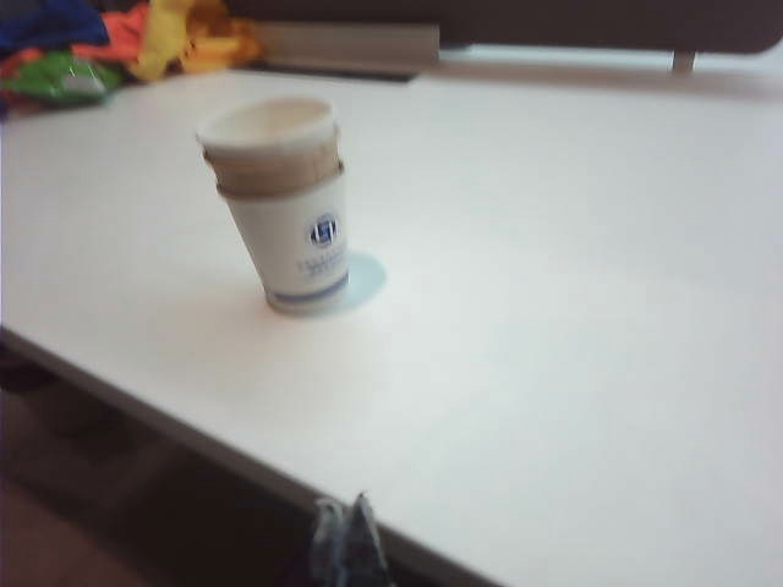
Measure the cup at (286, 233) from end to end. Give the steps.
Actual size ≈ 12.5 cm
Opposite edges: (261, 103), (302, 311)
Size in pixels = √((302 - 261)² + (311 - 103)²) = 212 px
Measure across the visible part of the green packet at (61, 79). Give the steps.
Actual size ≈ 7.5 cm
Opposite edges: (54, 104), (70, 54)
Size in pixels = √((70 - 54)² + (104 - 54)²) = 52 px
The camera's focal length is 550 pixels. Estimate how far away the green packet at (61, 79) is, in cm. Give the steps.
Depth = focal length · actual size / size in pixels = 550 · 7.5 / 52 = 79.3 cm
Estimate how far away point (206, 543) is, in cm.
101.9
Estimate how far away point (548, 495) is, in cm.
23.1
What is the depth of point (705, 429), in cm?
25.1
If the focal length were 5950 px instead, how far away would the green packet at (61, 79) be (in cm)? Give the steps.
Depth = focal length · actual size / size in pixels = 5950 · 7.5 / 52 = 858.2 cm
